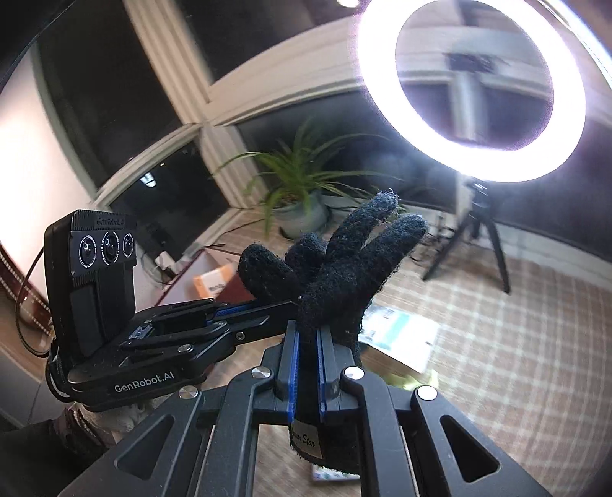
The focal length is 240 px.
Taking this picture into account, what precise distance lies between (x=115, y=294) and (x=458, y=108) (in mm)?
462

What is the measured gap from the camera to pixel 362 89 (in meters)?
0.35

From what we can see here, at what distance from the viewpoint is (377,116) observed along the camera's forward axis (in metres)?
0.39

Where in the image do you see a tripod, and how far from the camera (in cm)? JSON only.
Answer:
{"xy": [479, 209], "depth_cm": 25.9}

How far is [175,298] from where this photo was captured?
0.51 meters

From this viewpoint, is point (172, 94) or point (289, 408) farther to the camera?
point (172, 94)

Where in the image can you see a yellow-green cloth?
(413,382)

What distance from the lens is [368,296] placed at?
109 millimetres

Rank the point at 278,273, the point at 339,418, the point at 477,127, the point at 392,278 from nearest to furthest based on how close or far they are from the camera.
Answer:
the point at 339,418
the point at 278,273
the point at 477,127
the point at 392,278

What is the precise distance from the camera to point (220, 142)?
656mm

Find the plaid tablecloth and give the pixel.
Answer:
(516, 344)

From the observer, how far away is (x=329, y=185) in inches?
18.37

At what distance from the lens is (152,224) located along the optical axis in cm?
62.6

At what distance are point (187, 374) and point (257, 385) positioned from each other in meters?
0.04

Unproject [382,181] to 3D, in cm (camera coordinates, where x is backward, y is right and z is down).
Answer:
(-46.3, 16.2, -17.7)

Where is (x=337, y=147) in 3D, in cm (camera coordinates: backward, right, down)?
(-49.0, 7.2, -26.8)

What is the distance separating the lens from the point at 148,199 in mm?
596

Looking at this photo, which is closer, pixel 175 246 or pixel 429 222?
pixel 429 222

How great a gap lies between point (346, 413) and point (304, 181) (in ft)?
1.64

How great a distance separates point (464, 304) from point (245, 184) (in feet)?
2.42
